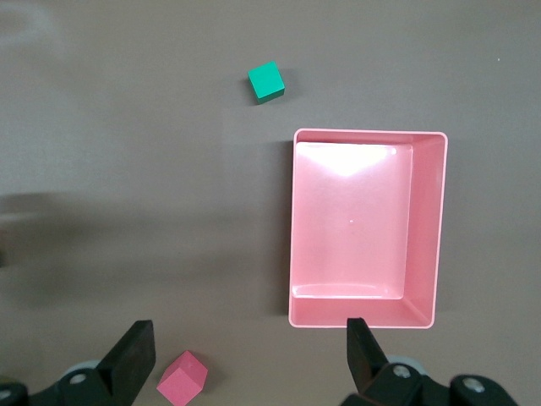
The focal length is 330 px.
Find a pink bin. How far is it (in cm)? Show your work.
Position in the image: (368, 186)
Opposite edges: (292, 227), (440, 232)
Size in pixels = sqrt((440 - 292)^2 + (232 - 227)^2) = 148 px
Real size ≈ 25.5 cm
Distance from the camera = focal length * real size / size in pixels = 330 * 25.5 / 148 = 56.9 cm
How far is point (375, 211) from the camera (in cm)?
62.1
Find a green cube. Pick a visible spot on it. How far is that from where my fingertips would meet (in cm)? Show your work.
Where the fingertips would meet: pixel (251, 323), depth ≈ 16.4 cm
Green cube: pixel (265, 79), depth ≈ 55.4 cm
Ahead = object depth - fingertip depth = 55.4 - 16.4 = 39.0 cm
Right of the fingertips ≈ -0.1 cm
Down from the fingertips ≈ -27.1 cm
Total distance = sqrt(ahead^2 + right^2 + down^2) = sqrt(39.0^2 + (-0.1)^2 + (-27.1)^2) = 47.5 cm
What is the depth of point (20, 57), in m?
0.588
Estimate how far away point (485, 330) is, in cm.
64.7
